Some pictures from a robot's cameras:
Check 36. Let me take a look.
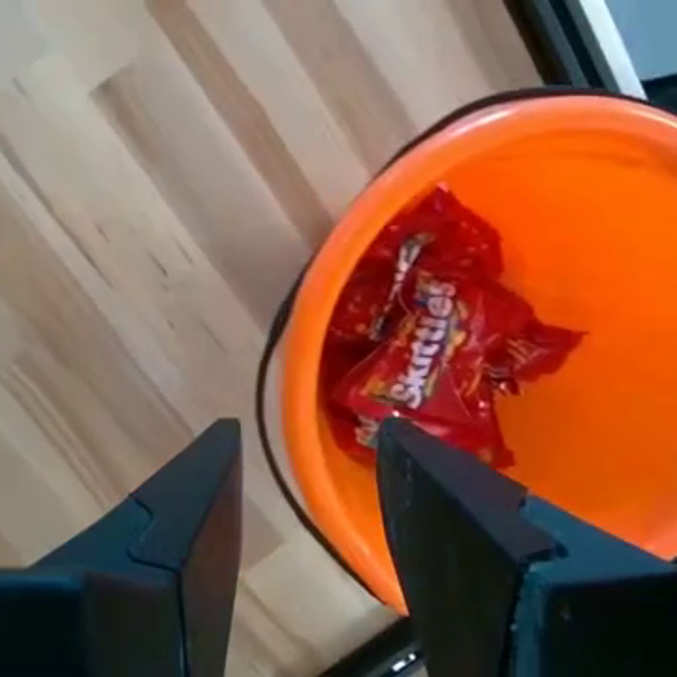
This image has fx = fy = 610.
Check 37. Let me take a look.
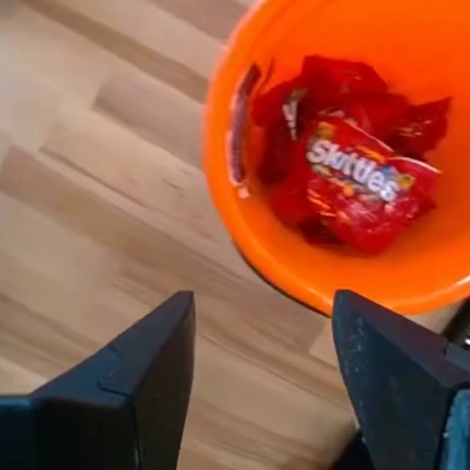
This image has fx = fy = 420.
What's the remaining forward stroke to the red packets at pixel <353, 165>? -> roughly 0.143 m
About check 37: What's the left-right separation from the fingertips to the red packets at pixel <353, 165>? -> 0.059 m to the right
